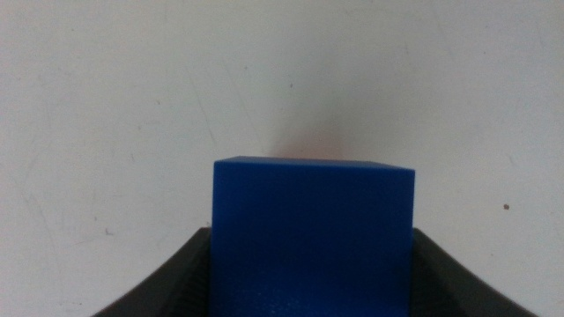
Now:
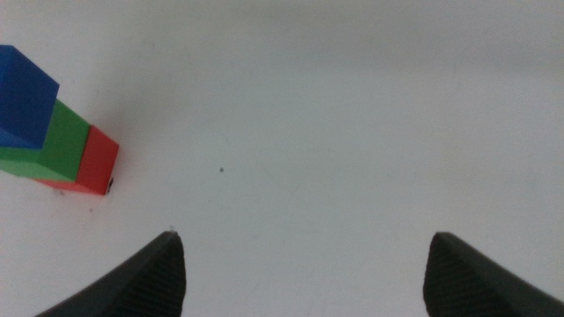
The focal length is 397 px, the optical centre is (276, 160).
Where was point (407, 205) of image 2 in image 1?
out of view
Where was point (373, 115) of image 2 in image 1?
out of view
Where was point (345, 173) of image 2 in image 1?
out of view
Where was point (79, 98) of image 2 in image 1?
[247, 79]
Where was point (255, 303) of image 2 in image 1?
out of view
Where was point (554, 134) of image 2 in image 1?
out of view
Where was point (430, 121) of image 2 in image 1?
out of view
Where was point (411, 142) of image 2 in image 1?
out of view
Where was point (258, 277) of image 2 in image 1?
out of view
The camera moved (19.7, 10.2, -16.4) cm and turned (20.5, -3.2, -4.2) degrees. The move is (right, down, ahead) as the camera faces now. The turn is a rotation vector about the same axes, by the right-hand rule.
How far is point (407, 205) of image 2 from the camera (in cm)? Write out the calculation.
Same point in image 1: out of view, so can't triangulate
Depth ≈ 36.2 cm
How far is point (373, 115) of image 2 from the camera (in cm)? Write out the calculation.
Same point in image 1: out of view, so can't triangulate
Depth ≈ 39.4 cm
